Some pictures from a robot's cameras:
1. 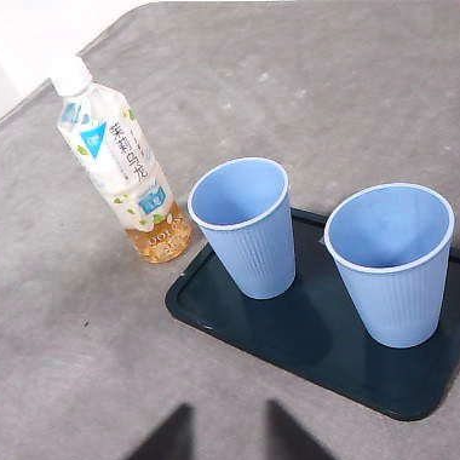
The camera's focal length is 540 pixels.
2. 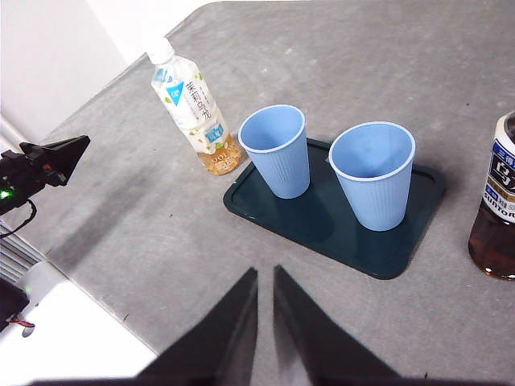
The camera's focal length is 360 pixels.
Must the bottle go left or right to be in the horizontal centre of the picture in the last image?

Right

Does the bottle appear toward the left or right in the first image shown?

Left

